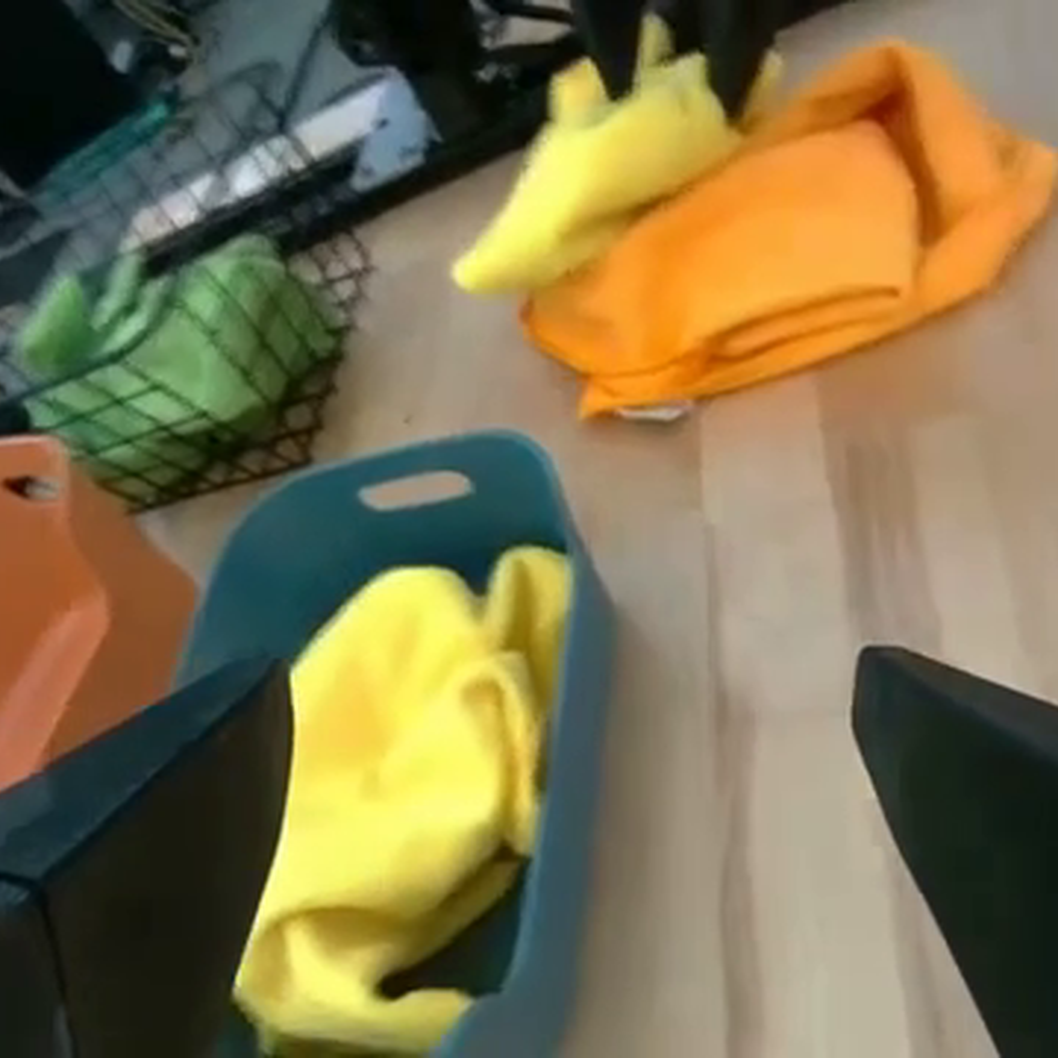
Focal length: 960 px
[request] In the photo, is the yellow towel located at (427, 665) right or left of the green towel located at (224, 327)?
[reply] Right.
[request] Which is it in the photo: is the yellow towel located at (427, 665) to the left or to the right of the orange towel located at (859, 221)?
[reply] Left.
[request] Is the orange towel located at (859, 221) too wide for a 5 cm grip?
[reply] Yes.
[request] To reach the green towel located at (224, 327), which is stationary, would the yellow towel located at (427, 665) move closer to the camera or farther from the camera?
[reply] Farther.
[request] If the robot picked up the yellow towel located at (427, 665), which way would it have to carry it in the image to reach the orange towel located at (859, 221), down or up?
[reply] Up.
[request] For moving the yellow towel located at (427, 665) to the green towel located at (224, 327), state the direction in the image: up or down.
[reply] Up.
